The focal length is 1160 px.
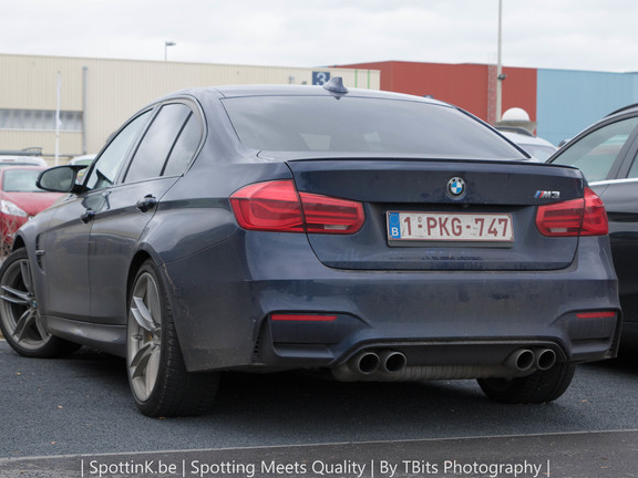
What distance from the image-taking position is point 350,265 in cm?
442

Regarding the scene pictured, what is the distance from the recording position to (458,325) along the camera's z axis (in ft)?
14.8

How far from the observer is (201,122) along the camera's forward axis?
209 inches

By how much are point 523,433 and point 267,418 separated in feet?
3.70

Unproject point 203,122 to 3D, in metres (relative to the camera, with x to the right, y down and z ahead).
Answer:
(-0.53, -0.53, 5.28)

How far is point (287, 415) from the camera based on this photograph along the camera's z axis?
17.3ft

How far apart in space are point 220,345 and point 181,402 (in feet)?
1.84

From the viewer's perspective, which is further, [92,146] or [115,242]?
[92,146]

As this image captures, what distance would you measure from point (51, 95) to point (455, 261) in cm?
5266

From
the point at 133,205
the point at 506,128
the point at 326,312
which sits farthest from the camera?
the point at 506,128

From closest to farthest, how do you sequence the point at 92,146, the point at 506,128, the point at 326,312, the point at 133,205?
the point at 326,312 < the point at 133,205 < the point at 506,128 < the point at 92,146

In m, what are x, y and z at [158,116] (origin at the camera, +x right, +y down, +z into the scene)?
(-0.83, -0.63, 6.02)

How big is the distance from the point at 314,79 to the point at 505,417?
105 ft

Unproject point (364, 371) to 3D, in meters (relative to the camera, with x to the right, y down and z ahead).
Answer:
(0.18, 0.51, 4.48)

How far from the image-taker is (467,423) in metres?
5.17

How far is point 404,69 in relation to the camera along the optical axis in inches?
2528

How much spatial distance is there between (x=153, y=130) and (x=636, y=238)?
2.69 metres

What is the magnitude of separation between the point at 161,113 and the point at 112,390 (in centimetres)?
145

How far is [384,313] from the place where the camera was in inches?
174

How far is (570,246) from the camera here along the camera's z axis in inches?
189

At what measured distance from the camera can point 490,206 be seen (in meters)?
4.67

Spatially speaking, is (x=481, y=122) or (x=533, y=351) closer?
(x=533, y=351)

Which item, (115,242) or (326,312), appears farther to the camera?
(115,242)
